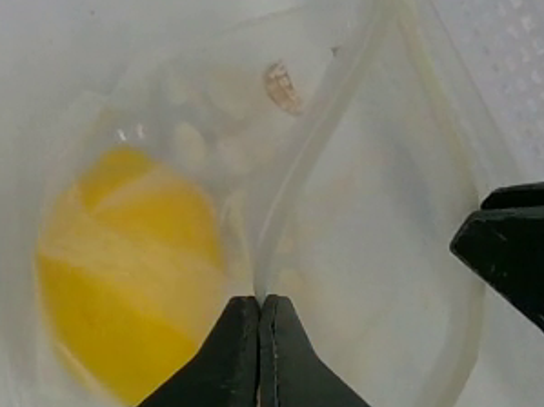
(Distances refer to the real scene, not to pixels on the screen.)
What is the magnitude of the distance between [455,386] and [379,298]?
0.181 ft

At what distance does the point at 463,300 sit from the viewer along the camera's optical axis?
13.43 inches

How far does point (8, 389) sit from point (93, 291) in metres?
0.053

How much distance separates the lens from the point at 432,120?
35.3 cm

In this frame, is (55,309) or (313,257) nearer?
(55,309)

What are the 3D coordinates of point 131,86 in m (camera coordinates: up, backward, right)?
(0.050, -0.302, -0.060)

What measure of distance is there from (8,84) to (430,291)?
0.209m

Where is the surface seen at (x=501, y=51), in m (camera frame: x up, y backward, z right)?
(0.066, -0.311, 0.099)

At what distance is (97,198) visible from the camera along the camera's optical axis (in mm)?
277

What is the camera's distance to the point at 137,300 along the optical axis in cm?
25.8

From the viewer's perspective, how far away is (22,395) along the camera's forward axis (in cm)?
26.7

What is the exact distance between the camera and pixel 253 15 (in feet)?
1.073

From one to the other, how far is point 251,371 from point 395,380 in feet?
0.776

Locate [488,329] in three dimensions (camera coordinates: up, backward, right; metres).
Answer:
(-0.061, -0.342, 0.104)

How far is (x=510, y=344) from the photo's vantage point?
1.129 feet

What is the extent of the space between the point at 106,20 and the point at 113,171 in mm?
68

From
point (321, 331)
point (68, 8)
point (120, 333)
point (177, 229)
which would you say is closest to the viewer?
point (120, 333)

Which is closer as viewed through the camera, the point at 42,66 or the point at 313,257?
the point at 42,66

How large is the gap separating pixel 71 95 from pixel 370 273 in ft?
0.506

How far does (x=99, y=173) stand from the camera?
286 millimetres

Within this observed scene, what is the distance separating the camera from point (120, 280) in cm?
26.1

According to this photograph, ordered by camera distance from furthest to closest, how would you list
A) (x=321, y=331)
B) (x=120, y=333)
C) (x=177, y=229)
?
(x=321, y=331), (x=177, y=229), (x=120, y=333)
